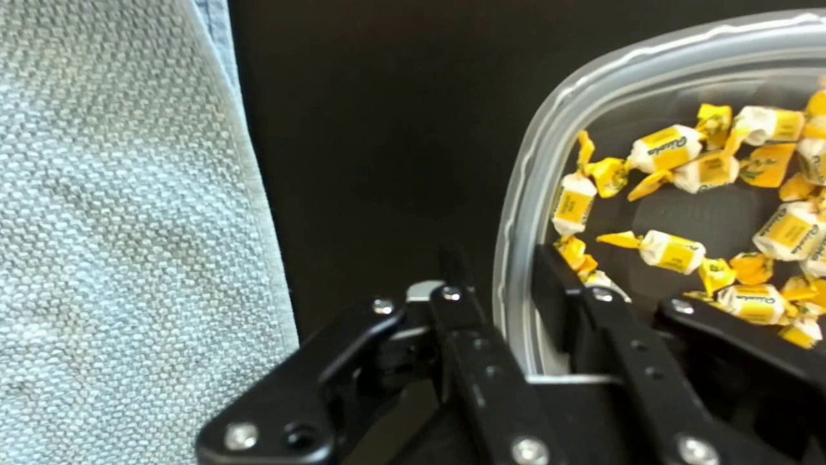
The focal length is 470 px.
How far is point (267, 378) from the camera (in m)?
0.095
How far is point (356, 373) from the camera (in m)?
0.103
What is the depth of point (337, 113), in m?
0.196
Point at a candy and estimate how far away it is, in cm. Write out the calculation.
Pixel: (669, 252)
Edge pixels: (646, 263), (655, 230)
Span in pixels = sqrt((655 - 646)^2 + (263 - 230)^2) = 34 px
Real span: about 1.3 cm
Distance from the camera = focal length * real span / span in pixels = 470 * 1.3 / 34 = 18.0 cm
